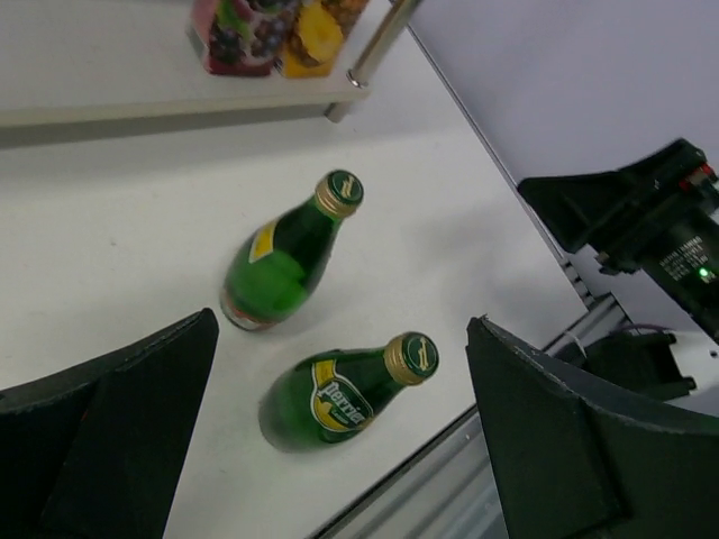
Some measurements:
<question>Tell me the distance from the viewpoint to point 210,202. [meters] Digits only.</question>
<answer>0.427</answer>
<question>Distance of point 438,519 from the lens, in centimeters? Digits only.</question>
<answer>40.7</answer>
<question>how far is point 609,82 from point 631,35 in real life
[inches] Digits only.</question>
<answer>2.6</answer>
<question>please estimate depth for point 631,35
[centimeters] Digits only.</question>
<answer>63.1</answer>
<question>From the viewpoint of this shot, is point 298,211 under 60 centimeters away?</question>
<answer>Yes.</answer>
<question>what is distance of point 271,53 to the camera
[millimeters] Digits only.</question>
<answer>413</answer>
